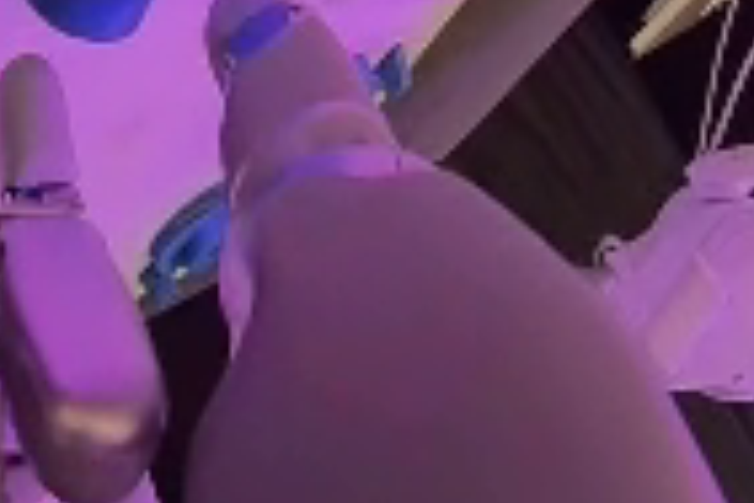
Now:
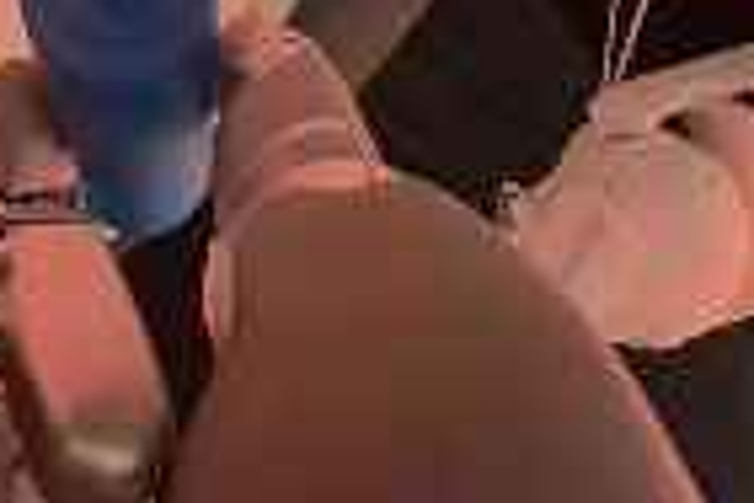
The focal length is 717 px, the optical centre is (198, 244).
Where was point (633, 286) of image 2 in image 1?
[717, 337]
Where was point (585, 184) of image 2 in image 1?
[681, 239]
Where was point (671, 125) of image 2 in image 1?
out of view
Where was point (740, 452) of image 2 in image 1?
out of view
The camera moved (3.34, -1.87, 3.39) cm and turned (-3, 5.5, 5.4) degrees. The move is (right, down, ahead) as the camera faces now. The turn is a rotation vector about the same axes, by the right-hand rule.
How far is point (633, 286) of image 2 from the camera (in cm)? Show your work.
In image 1: (717, 337)
Lens distortion: too large to triangulate
Depth ≈ 29.0 cm
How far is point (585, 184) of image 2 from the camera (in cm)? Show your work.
In image 1: (681, 239)
Lens distortion: too large to triangulate
Depth ≈ 30.7 cm
